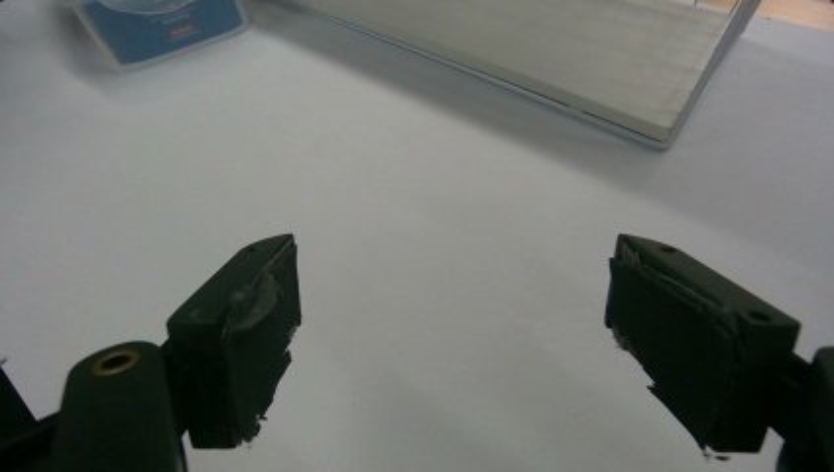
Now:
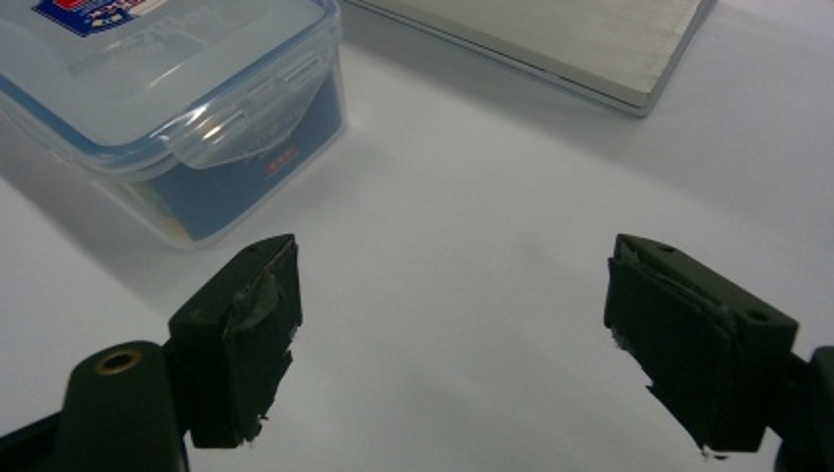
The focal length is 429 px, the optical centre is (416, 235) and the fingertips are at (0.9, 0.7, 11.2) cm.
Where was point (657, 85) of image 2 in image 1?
[678, 120]
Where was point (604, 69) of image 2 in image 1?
[625, 104]
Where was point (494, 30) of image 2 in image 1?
[516, 66]
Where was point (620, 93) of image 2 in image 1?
[641, 127]
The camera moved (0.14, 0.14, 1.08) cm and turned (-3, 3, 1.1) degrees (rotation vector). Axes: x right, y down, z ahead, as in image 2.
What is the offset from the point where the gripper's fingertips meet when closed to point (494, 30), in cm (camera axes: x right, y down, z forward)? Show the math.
Same point in image 1: (516, 66)
Lens distortion: small
With the camera's turn undone = (516, 66) rotated by (3, -3, -1.1) degrees = (491, 40)
Shift in y = 40 - 30 = 10 px
Pixels from centre = 40 - 235 = -195 px
Depth = (focal length * move down - pixels from centre * move ahead) / shift = (429 * 0.14 - (-195) * 1.08) / 10 = (60.06 - (-210.6)) / 10 = 270.66 / 10 = 27.1 cm
Right of the camera ~ 5.0 cm
Down from the camera ~ -13.1 cm
From the fingertips = (right, down, depth) - fingertips = (5.0, -13.1, 27.1) - (0.9, 0.7, 11.2) = (4.1, -13.8, 15.9) cm
Between the fingers? no
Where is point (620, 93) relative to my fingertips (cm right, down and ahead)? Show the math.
Same point in image 1: (641, 127)
Lens distortion: small
With the camera's turn undone = (641, 127) rotated by (3, -3, -1.1) degrees = (614, 102)
Shift in y = 102 - 93 = 9 px, too small to triangulate
Depth ~ 23.9 cm
Right of the camera ~ 11.5 cm
Down from the camera ~ -8.0 cm
From the fingertips = (right, down, depth) - fingertips = (11.5, -8.0, 23.9) - (0.9, 0.7, 11.2) = (10.6, -8.7, 12.7) cm
Between the fingers? no
